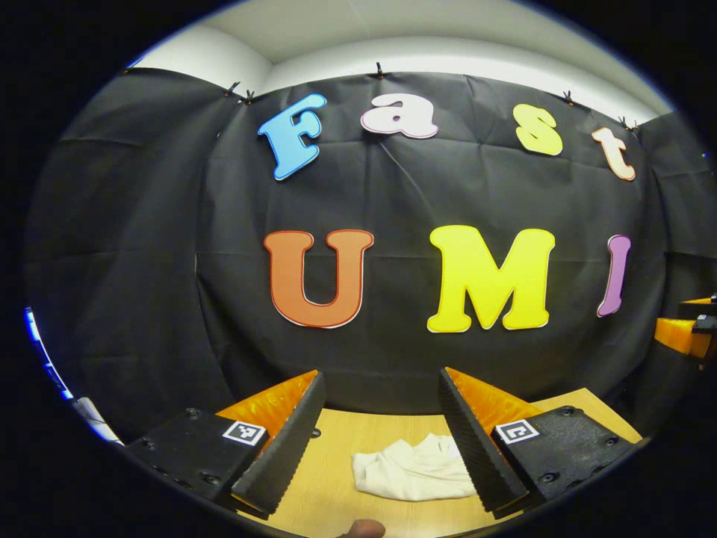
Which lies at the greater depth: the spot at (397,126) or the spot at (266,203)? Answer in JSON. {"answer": "spot at (266,203)"}
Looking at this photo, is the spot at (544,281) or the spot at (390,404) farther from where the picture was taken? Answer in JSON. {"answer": "spot at (390,404)"}
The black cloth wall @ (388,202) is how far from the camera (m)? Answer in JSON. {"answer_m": 0.472}
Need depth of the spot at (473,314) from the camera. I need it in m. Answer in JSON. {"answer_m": 0.426}
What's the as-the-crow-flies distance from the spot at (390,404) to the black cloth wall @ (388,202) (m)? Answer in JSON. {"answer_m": 0.523}
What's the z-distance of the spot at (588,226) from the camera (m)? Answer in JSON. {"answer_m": 0.363}
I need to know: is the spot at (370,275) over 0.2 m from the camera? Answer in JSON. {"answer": true}
